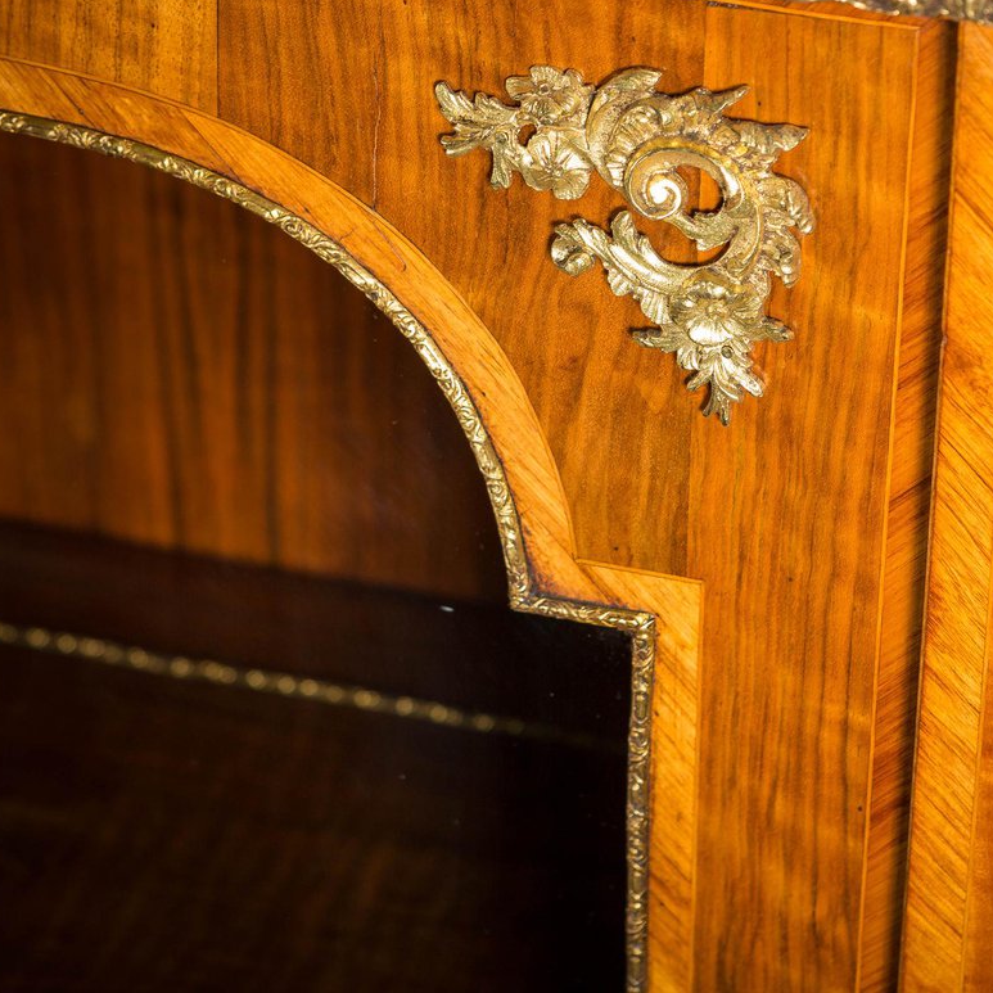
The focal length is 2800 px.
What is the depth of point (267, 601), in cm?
105.5
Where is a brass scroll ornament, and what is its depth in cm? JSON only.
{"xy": [655, 192], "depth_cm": 75.3}
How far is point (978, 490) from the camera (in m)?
0.757
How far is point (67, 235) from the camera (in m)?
1.034
